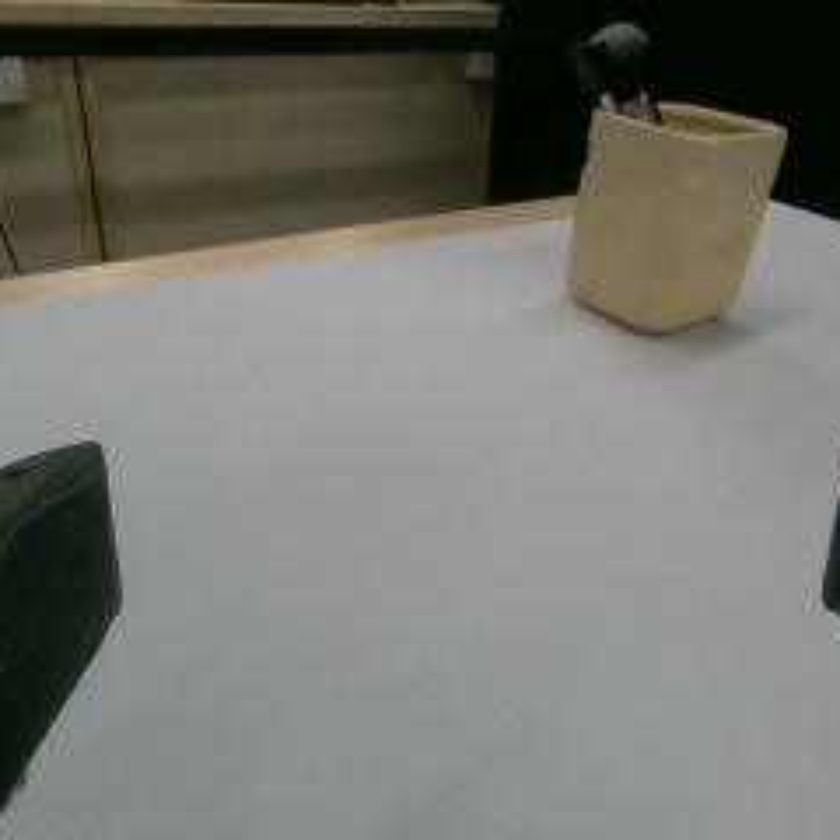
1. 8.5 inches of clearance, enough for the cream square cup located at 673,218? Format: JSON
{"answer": true}
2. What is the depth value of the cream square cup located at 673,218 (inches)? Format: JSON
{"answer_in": 15}
